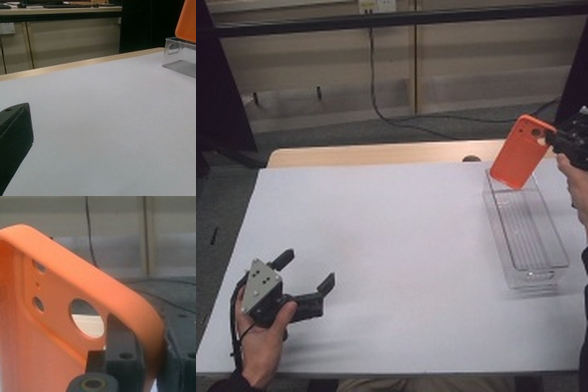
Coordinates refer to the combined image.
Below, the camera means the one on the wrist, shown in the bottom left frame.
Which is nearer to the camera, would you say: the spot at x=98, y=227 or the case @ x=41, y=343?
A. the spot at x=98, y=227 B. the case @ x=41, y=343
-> B
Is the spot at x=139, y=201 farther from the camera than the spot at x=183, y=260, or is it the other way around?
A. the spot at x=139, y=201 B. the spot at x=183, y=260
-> B
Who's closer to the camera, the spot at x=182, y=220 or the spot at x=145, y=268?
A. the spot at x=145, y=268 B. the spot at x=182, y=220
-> B
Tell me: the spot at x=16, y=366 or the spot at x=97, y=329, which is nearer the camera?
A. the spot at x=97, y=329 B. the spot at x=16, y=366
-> B
